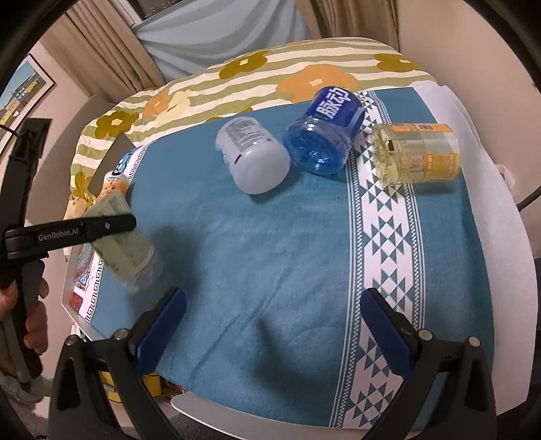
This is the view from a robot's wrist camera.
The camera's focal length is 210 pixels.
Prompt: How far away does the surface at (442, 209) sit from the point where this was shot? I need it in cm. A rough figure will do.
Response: 16 centimeters

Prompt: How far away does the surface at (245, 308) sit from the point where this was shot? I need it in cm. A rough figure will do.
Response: 18 centimeters

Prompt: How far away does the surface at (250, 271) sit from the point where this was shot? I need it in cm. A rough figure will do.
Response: 20 centimeters

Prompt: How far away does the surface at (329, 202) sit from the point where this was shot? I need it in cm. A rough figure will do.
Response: 20 centimeters

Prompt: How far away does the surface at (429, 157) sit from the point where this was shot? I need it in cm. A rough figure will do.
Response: 13 centimeters

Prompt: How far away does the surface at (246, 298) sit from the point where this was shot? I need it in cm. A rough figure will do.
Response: 19 centimeters

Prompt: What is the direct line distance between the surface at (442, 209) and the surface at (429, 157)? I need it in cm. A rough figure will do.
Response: 6 centimeters

